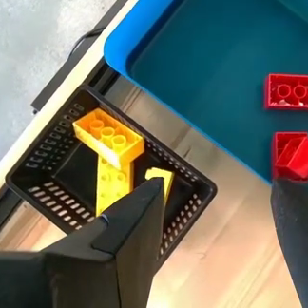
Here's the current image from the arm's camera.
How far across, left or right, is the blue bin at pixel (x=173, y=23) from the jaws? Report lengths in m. Best guess: 0.035m left.
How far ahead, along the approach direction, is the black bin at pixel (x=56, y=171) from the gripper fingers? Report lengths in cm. Still 18.9cm.
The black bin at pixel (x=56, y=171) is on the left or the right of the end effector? It's left for the black bin at pixel (x=56, y=171).
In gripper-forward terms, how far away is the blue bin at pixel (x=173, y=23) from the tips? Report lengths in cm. 26.0cm ahead.
